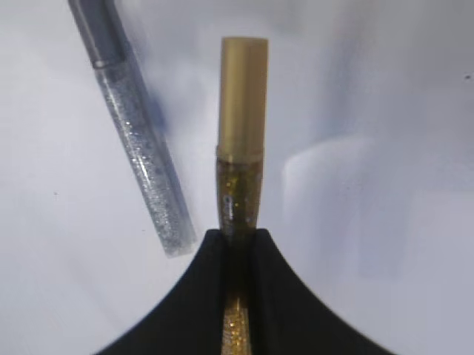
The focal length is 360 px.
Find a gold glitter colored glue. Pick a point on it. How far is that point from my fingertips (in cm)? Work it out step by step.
Where the fingertips would meet: at (234, 239), depth ~ 12.1 cm
Gold glitter colored glue: at (244, 64), depth ~ 9.2 cm
Forward = object depth - fingertip depth = 9.2 - 12.1 = -2.9 cm
Right of the fingertips ~ 0.3 cm
Down from the fingertips ~ -5.1 cm
Distance = sqrt(forward**2 + right**2 + down**2) = sqrt((-2.9)**2 + 0.3**2 + (-5.1)**2) = 5.9 cm
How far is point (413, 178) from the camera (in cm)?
15.7
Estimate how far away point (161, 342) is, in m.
0.063
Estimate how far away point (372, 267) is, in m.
0.181
